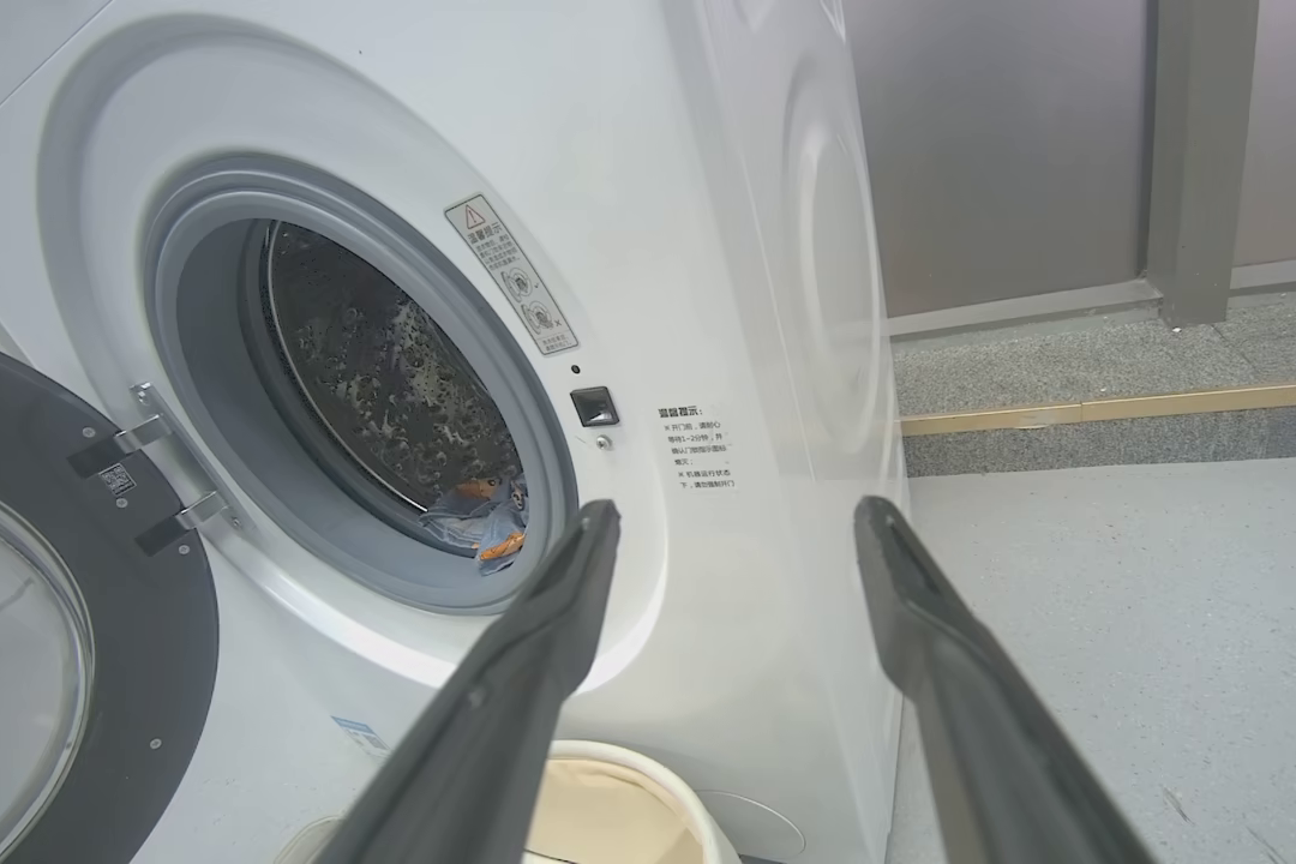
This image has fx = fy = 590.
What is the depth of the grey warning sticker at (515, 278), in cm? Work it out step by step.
Actual size ≈ 8.4 cm
Edges: (462, 202), (565, 349)
Apparent size = √((565 − 462)² + (349 − 202)²) = 179 px
Distance from the camera = focal length × actual size ÷ apparent size = 590 × 8.4 ÷ 179 = 27.7 cm
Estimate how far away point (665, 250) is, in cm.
24.8
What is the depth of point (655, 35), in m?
0.210
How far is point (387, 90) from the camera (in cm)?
24.8
